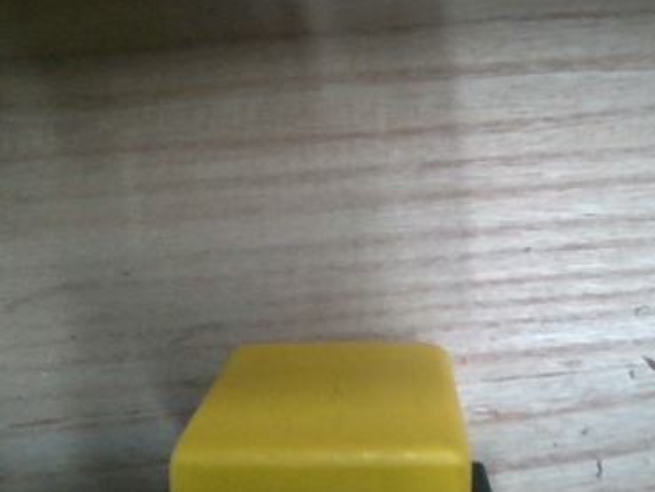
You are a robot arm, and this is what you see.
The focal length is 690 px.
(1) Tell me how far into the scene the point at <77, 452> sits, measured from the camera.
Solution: 17.7 cm
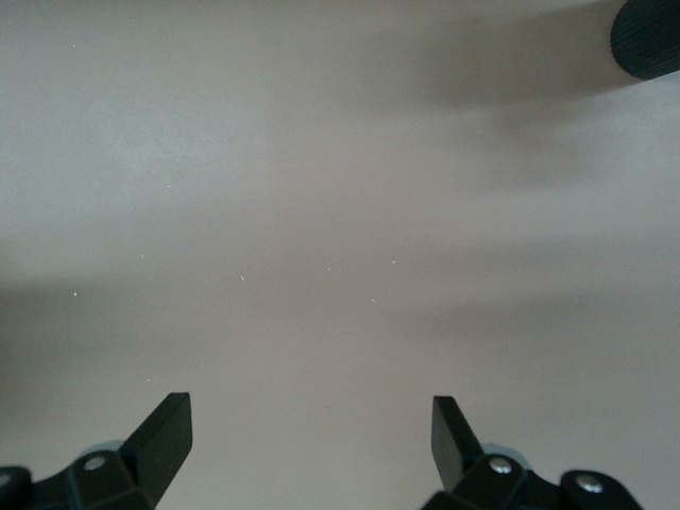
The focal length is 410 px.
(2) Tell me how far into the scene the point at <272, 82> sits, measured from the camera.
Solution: 47.7 cm
